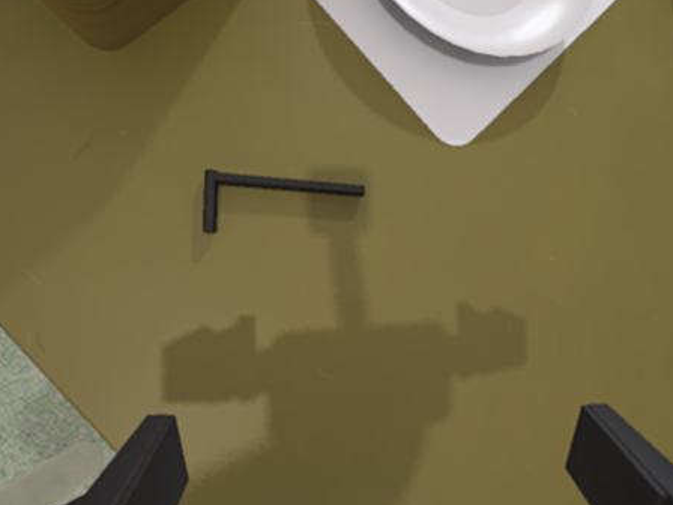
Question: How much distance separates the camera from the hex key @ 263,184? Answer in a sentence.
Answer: The camera's distance to the hex key @ 263,184 comes out to 22 cm.

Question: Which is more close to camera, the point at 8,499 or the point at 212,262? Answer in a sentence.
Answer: Comparing the point at 8,499 and the point at 212,262, the smaller distance from the camera belongs to the point at 212,262.

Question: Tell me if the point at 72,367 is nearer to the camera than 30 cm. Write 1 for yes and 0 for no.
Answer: 1

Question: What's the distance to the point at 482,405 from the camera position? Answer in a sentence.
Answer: Relative to the camera, the point at 482,405 sits at a depth of 22 cm.

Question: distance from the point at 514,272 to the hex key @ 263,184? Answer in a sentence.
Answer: The straight-line distance between the point at 514,272 and the hex key @ 263,184 is 16 cm.

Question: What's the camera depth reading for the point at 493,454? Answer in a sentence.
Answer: The scene depth at the point at 493,454 is 22 cm.

